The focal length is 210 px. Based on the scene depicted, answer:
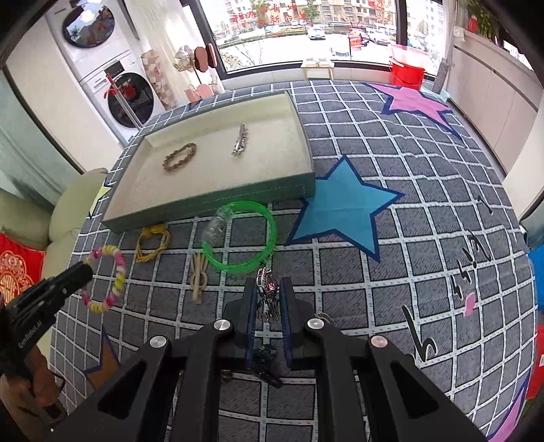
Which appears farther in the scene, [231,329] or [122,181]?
[122,181]

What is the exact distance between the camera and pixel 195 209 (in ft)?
0.72

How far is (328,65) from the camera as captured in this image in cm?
124.3

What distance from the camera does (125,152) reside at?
38.6cm

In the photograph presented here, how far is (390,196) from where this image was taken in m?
0.19

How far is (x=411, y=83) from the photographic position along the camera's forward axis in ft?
3.45

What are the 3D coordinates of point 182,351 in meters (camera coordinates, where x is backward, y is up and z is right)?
(-0.061, -0.042, -0.030)

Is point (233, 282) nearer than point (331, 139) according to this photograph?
Yes

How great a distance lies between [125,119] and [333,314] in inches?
67.71

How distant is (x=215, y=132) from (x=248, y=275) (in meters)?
0.25

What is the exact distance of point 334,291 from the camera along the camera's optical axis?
16.3 centimetres

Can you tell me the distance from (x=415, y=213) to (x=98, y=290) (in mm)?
407

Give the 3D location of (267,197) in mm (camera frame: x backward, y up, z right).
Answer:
(-210, 35, 2)

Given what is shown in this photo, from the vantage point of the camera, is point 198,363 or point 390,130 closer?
point 198,363

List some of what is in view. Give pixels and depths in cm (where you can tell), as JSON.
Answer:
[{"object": "purple stone", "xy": [267, 284], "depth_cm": 12.0}, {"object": "beige knotted tie", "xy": [198, 275]}, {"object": "tray", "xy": [210, 207], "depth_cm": 22.0}, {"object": "bead bracelet", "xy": [115, 272]}, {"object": "green bangle", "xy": [269, 224]}]

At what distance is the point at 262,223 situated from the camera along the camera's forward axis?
0.689 ft

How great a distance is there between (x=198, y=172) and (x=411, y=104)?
1.332ft

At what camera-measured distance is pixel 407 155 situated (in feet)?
0.70
